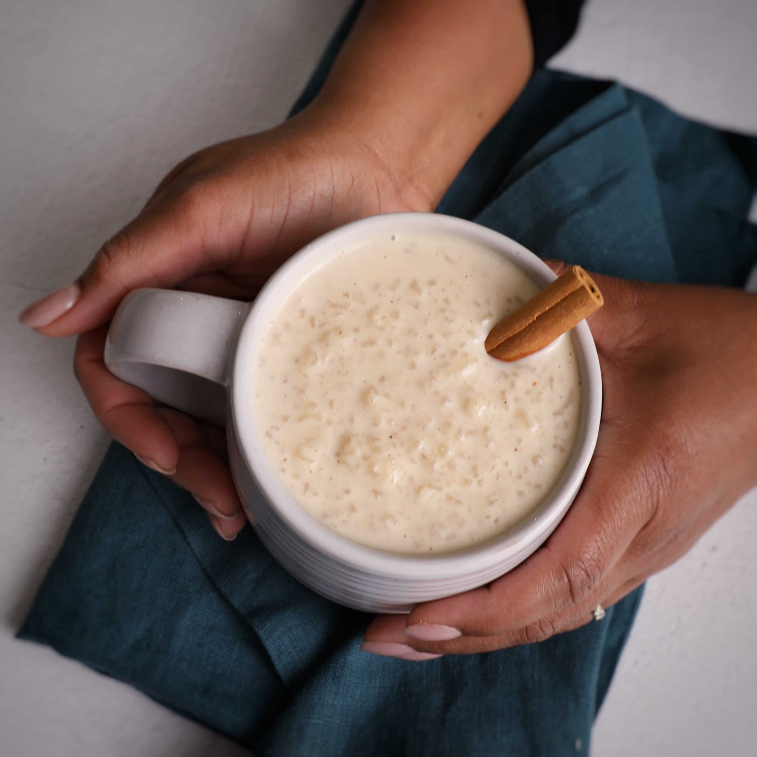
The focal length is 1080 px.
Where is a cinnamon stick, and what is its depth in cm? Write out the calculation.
Pixel: (546, 315)
Edge pixels: (490, 353), (593, 282)
Span in the image = √((593 - 490)² + (353 - 282)²) = 125 px
True span ≈ 3.3 cm
Depth = focal length × true span / span in the image = 1080 × 3.3 / 125 = 28.5 cm
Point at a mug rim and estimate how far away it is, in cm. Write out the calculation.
Pixel: (326, 534)
Edge pixels: (292, 258), (516, 552)
Span in the image = √((516 - 292)² + (552 - 258)²) = 370 px
True span ≈ 9.9 cm
Depth = focal length × true span / span in the image = 1080 × 9.9 / 370 = 28.9 cm
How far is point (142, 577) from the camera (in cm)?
36.6
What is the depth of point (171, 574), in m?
0.366
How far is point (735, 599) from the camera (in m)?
0.425
